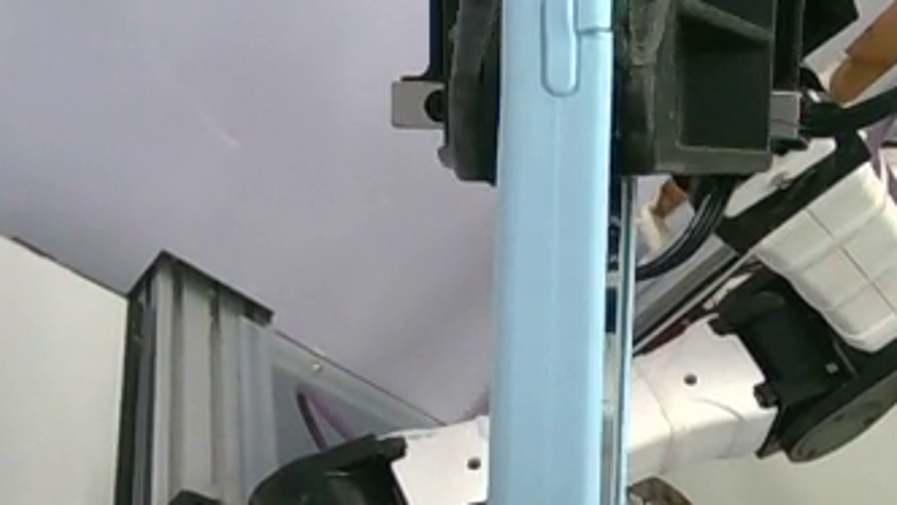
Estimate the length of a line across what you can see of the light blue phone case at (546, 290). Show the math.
Physical span ≈ 1.2 cm
Endpoints: (499, 289), (607, 292)
Span in the image = √((607 − 499)² + (292 − 289)²) = 108 px
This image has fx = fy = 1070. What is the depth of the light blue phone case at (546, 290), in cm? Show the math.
Distance = focal length × physical span / span in the image = 1070 × 1.2 / 108 = 11.9 cm
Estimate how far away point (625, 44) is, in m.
0.128
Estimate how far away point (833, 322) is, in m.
0.503
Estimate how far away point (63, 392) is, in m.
0.590
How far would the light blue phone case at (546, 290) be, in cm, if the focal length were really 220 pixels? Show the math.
Distance = focal length × physical span / span in the image = 220 × 1.2 / 108 = 2.4 cm
